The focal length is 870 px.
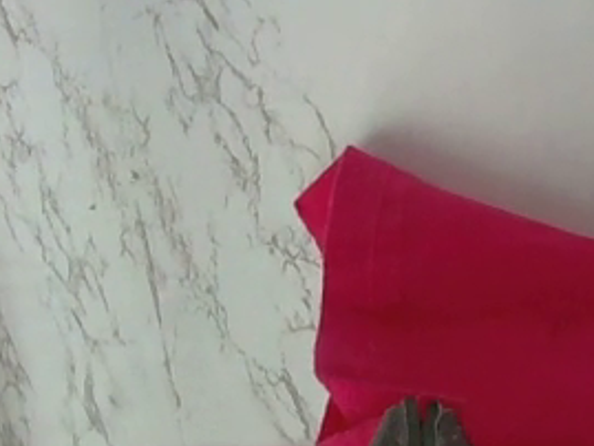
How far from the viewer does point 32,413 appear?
1.548 feet

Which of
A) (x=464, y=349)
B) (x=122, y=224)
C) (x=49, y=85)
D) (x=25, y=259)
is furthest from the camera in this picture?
(x=25, y=259)

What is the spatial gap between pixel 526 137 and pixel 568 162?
0.047ft

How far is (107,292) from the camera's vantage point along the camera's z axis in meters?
0.400

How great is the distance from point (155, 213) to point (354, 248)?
0.398 ft

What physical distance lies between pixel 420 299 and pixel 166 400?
16.0cm

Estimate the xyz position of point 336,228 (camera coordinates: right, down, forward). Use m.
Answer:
(0.013, 0.002, 0.272)

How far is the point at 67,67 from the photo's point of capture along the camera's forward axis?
0.400 m

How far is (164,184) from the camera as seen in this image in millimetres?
357

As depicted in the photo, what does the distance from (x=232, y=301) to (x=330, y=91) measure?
3.69 inches

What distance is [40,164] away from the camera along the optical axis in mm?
428

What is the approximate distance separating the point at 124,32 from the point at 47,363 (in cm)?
17.8

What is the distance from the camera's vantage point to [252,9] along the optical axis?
307mm

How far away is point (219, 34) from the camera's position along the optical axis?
322 millimetres

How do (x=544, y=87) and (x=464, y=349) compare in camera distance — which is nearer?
(x=544, y=87)

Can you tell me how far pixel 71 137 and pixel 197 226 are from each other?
0.093 metres

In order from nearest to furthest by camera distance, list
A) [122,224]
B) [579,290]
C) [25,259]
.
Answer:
[579,290], [122,224], [25,259]

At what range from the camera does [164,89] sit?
349mm

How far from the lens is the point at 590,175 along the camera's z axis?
0.712ft

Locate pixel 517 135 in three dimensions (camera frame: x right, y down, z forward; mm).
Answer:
(60, -24, 232)

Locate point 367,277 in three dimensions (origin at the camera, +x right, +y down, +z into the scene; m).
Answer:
(0.022, 0.017, 0.266)

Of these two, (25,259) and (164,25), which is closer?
(164,25)

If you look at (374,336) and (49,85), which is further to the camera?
(49,85)
